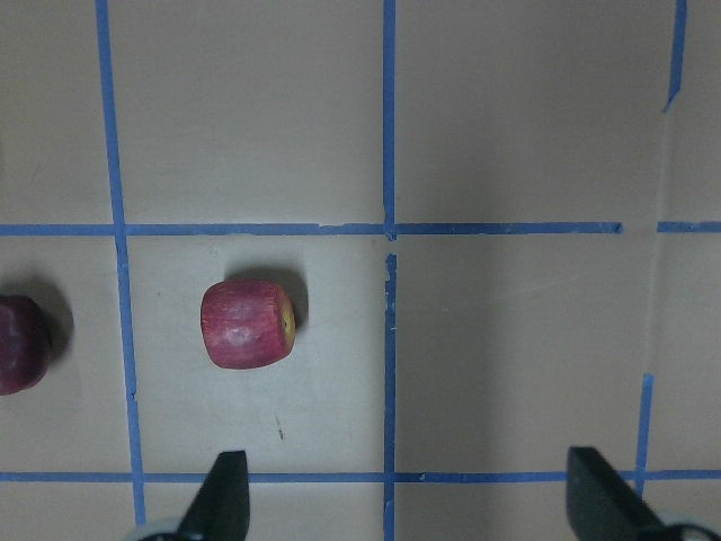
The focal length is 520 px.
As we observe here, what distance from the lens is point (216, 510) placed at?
117 mm

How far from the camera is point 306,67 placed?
1.443ft

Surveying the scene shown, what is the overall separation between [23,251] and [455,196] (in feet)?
1.27

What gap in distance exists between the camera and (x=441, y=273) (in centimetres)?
46.8

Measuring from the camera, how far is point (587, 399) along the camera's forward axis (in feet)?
1.60

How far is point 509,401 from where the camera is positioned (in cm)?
48.8

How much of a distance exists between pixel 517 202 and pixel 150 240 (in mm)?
326

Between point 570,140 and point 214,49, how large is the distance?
311mm

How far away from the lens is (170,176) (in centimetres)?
45.5

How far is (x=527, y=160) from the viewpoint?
451 mm

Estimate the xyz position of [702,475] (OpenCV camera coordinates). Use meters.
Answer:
(0.326, 0.195, 0.500)

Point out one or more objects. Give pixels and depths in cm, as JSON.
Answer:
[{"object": "red apple", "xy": [248, 324], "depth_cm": 40.9}]

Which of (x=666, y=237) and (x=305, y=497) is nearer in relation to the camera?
(x=666, y=237)

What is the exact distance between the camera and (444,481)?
1.646 feet

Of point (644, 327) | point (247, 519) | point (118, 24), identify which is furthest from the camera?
point (644, 327)

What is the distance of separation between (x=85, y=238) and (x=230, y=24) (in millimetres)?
225

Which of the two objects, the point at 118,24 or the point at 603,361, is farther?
the point at 603,361

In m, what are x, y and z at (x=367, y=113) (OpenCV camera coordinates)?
(0.004, -0.136, 0.446)
